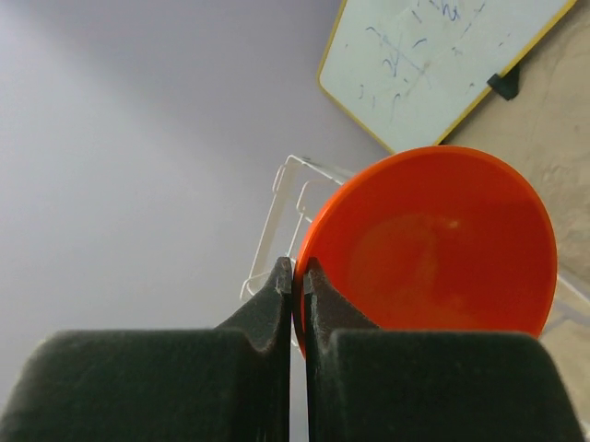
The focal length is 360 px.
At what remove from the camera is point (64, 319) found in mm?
627

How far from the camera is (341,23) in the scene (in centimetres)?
47.6

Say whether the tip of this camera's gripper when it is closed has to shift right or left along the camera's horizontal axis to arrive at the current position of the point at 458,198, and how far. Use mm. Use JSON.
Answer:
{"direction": "right", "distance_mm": 71}

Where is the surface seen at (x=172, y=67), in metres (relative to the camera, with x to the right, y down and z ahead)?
(-0.203, -0.250, 0.568)

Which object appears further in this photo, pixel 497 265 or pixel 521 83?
pixel 521 83

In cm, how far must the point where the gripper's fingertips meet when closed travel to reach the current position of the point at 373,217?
4.2

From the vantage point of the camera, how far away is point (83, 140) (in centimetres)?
58.1

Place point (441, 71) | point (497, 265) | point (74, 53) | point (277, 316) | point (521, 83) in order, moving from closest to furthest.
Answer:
point (277, 316), point (497, 265), point (521, 83), point (441, 71), point (74, 53)

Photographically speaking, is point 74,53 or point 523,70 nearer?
point 523,70

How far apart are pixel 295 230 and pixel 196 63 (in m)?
0.310

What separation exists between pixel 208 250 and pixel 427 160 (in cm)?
51.9

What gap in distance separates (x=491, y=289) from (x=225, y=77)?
0.526 metres

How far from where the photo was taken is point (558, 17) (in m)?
0.321

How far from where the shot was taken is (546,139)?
0.310m

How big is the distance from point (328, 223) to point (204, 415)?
4.47 inches

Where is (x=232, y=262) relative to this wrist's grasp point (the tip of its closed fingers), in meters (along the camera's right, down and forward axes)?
(-0.116, 0.047, 0.469)

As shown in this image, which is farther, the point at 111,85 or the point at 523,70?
the point at 111,85

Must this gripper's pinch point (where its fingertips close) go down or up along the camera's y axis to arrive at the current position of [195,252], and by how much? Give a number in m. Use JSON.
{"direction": "down", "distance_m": 0.030}

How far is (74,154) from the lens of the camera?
0.584 m

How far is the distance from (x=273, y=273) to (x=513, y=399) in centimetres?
9.4

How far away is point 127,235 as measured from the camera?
0.607m

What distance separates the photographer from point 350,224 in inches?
6.23

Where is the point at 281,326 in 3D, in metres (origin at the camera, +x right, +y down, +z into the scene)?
(-0.004, 0.023, 0.081)

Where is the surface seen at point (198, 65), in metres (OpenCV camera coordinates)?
(-0.162, -0.253, 0.568)

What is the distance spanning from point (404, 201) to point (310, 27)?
50.3 cm

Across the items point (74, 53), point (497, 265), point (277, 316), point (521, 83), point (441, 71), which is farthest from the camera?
point (74, 53)

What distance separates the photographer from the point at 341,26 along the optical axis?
0.478 metres
